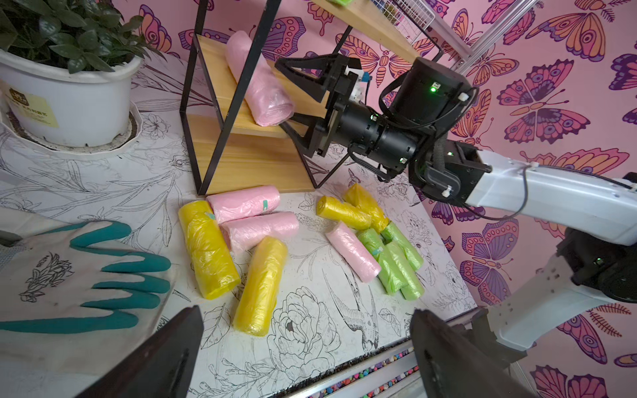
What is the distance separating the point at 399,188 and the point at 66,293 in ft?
2.915

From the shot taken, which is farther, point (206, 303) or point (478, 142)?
point (478, 142)

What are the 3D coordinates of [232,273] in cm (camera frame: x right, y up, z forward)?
(-11.2, -10.9, 33.0)

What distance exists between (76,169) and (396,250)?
25.36 inches

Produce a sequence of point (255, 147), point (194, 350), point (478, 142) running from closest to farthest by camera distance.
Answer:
point (194, 350) → point (255, 147) → point (478, 142)

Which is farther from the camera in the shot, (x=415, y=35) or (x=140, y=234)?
(x=415, y=35)

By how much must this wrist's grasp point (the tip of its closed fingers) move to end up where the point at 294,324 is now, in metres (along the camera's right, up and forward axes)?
(-0.023, -0.159, 0.289)

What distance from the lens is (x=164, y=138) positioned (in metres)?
0.441

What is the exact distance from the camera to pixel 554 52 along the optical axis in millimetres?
660

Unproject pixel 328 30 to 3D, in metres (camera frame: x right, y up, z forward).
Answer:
(0.061, 0.460, 0.663)

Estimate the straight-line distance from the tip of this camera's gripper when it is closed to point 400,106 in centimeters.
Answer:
24.6

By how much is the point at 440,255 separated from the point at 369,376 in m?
0.509

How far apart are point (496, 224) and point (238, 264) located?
829mm

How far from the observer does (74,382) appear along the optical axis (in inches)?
9.15

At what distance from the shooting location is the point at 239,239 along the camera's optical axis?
1.184 feet

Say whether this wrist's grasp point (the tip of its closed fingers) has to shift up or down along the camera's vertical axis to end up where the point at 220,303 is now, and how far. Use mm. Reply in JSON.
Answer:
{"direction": "down", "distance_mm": 105}

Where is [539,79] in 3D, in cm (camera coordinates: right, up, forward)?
(70.9, 33.0, 68.1)

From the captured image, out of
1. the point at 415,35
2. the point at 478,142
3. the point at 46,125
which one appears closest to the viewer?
the point at 46,125

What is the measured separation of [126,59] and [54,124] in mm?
129

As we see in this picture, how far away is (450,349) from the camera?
7.7 centimetres

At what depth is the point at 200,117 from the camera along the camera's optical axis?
50.6 cm

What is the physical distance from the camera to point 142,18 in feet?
1.026

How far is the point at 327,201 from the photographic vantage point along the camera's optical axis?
531mm

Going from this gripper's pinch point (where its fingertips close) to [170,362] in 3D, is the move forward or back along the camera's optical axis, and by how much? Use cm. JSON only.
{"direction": "back", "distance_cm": 2.0}

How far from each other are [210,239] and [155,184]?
14.8 centimetres

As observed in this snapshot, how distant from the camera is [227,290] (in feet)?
1.123

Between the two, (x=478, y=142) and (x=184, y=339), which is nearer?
(x=184, y=339)
